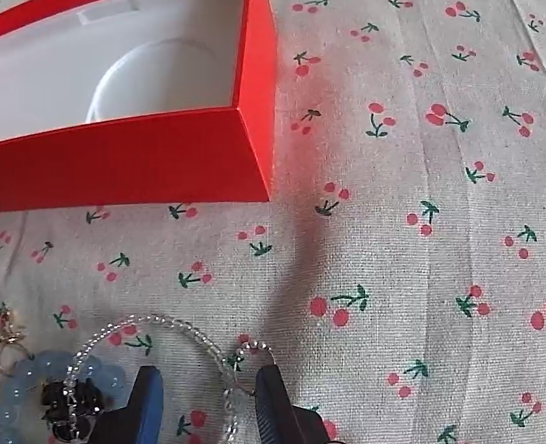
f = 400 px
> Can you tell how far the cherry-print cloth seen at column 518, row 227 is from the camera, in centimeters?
12.8
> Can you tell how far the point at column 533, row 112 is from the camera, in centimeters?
14.4
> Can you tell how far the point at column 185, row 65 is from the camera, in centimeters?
14.3
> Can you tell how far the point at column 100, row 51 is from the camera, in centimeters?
15.3
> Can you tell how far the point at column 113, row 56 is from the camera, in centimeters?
15.1
